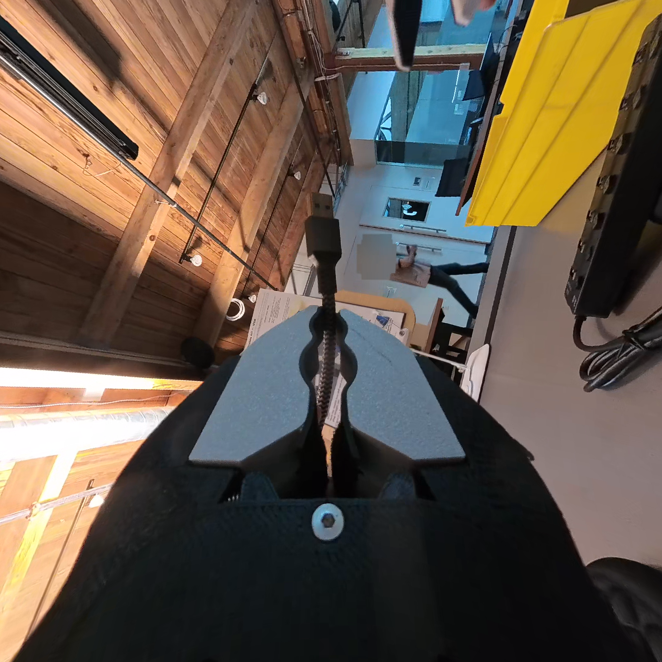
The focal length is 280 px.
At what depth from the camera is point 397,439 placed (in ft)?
0.222

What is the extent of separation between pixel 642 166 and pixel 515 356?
264mm

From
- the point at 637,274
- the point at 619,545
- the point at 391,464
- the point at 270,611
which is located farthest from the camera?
the point at 637,274

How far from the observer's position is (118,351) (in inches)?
99.39

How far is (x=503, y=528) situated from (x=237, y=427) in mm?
60

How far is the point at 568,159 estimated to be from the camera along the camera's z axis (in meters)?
0.305

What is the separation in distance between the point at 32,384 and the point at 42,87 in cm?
160.6

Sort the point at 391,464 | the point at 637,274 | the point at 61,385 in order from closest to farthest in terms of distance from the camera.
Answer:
1. the point at 391,464
2. the point at 637,274
3. the point at 61,385

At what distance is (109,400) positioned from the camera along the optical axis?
105.94 inches

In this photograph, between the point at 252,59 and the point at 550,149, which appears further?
the point at 252,59

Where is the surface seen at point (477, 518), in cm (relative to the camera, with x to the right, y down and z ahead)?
(2.8, 3.6, 5.3)

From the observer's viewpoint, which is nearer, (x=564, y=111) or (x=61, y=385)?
(x=564, y=111)

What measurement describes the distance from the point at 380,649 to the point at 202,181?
3806 millimetres

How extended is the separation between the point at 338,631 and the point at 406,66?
0.710 ft

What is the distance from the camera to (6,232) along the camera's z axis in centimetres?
180.5

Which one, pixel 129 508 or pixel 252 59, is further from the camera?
pixel 252 59

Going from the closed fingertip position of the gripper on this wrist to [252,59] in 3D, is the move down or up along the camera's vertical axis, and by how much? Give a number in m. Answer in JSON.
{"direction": "up", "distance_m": 3.242}

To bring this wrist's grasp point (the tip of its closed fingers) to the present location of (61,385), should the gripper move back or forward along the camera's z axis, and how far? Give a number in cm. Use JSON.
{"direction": "forward", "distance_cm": 161.6}

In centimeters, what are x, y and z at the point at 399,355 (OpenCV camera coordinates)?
(2.3, 0.8, 9.5)

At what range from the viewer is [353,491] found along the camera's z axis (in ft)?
0.331

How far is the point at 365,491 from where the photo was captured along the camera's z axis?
0.101 meters

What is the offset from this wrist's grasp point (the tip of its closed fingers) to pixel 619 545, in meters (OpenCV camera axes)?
(0.160, 0.128, 0.010)

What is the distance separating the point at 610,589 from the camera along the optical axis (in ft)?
0.422

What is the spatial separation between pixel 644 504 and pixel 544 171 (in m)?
0.344

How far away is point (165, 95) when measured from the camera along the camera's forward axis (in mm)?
2516

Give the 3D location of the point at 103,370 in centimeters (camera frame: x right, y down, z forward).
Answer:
(-133.8, 23.5, 163.6)

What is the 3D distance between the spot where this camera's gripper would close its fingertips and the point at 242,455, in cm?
9.0
